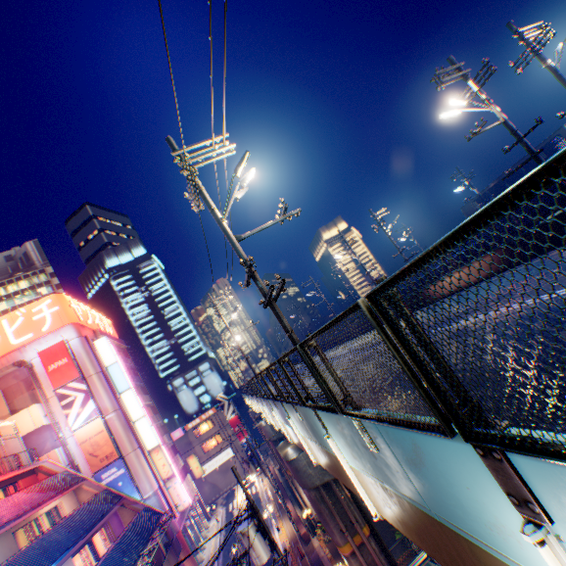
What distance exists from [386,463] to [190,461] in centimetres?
4967

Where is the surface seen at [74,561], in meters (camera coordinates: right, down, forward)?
(-12.88, 17.35, 19.59)

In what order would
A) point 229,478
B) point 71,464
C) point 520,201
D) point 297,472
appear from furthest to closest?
1. point 229,478
2. point 71,464
3. point 297,472
4. point 520,201

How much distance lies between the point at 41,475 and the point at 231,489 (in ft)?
107

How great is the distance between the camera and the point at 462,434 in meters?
2.01

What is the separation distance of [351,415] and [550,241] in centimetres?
1609

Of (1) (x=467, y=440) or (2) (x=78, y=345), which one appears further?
(2) (x=78, y=345)

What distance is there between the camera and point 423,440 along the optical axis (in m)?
2.90

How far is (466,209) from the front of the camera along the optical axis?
4718 centimetres

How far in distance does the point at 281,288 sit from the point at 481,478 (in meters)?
5.49

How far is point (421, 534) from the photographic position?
451 cm

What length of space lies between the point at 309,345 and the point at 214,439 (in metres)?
59.9

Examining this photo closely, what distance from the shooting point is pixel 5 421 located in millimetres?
29112

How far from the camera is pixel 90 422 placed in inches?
1244

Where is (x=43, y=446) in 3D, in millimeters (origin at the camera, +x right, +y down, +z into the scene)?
(-23348, 16016, 31187)

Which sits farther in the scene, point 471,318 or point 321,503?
point 321,503

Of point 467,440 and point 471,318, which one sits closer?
point 467,440

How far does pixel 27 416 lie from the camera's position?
96.7 feet

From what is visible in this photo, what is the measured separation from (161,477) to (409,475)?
1521 inches

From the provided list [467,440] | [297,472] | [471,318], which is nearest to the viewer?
[467,440]

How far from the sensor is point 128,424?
3356 cm

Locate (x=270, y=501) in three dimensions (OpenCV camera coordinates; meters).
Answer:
(-1.33, 25.69, 36.27)

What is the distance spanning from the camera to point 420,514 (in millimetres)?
4126
